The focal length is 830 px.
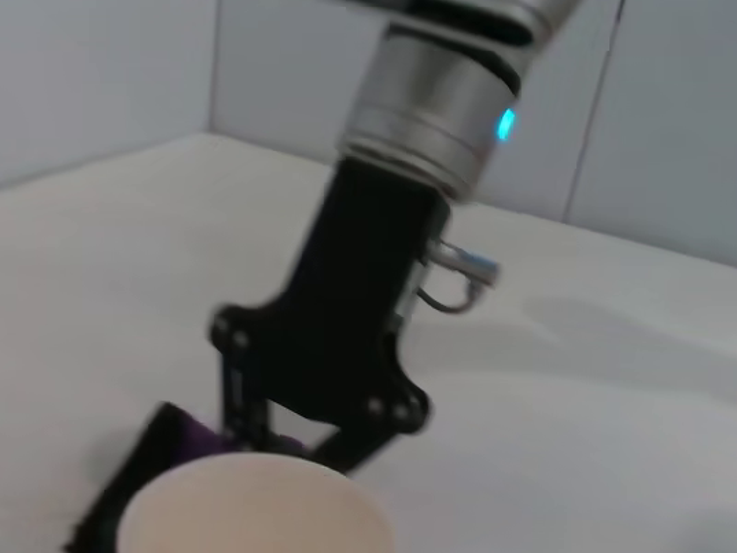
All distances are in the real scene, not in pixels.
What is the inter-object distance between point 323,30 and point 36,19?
309mm

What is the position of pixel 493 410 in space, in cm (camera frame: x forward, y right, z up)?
(48.1, 7.1, -7.7)

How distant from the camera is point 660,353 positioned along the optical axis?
1.969 feet

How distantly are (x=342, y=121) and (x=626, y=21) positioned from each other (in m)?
0.291

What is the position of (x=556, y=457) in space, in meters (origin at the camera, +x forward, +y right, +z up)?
(0.448, 0.100, -0.097)

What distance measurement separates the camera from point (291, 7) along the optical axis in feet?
2.845

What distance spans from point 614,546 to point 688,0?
1.827ft

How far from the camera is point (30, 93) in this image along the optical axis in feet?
2.169

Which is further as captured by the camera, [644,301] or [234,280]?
[644,301]

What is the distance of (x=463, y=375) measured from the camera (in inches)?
20.28

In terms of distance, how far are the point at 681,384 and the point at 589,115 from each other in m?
0.346

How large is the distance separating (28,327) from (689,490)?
37.0 cm

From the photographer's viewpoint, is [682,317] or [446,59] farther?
[682,317]

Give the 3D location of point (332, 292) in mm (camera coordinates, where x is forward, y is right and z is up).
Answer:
(316, -14, -6)

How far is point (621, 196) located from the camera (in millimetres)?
834

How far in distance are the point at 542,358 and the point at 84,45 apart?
45.7 centimetres

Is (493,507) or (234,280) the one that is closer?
(493,507)

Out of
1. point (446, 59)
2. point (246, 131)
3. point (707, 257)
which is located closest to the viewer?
point (446, 59)

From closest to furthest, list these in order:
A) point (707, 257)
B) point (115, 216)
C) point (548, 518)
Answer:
point (548, 518) → point (115, 216) → point (707, 257)

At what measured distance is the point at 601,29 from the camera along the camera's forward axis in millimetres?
794

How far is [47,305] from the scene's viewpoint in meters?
0.498

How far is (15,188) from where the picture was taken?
66.5 cm

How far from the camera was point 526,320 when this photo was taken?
609 millimetres
